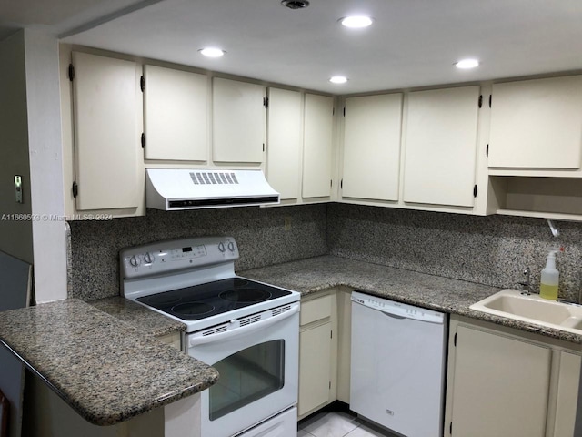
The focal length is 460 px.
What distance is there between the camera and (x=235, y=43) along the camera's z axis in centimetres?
191

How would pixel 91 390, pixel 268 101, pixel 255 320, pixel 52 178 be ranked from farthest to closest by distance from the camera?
pixel 268 101 → pixel 255 320 → pixel 52 178 → pixel 91 390

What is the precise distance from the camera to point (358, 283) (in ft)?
9.39

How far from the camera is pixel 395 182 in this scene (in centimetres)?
299

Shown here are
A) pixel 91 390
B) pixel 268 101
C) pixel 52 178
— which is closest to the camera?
pixel 91 390

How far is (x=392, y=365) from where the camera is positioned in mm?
2707

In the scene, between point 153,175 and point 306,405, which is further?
point 306,405

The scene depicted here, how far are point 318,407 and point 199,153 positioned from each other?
1732 millimetres

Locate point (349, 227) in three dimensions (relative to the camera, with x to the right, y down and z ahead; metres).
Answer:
(0.45, 0.07, 3.61)

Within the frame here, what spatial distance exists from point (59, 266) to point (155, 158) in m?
0.67

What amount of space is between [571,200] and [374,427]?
178 cm

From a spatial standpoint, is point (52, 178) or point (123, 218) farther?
point (123, 218)

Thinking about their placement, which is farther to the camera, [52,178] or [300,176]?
[300,176]

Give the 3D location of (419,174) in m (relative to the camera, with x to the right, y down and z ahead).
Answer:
(0.79, -0.27, 2.86)

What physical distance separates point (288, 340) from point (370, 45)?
1593 millimetres

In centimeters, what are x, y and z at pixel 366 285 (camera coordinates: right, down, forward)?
(46, 41, 282)

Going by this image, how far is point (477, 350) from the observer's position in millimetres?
2355

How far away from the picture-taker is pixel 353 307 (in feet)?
9.45

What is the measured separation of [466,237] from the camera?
2.97m

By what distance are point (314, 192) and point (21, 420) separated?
2049 mm

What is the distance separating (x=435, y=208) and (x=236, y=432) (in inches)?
66.2

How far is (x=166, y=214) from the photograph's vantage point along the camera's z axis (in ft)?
8.87

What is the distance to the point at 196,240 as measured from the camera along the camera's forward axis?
2.79 meters
